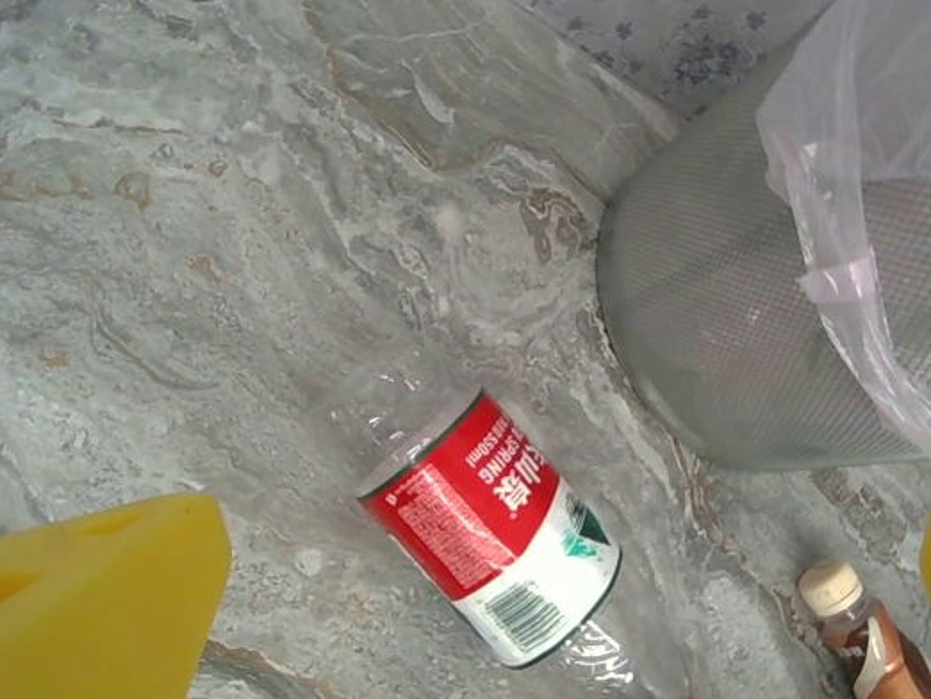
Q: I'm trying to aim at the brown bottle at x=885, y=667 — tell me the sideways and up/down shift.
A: 171 millimetres to the right, then 283 millimetres down
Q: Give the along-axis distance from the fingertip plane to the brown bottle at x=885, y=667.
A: 179 millimetres
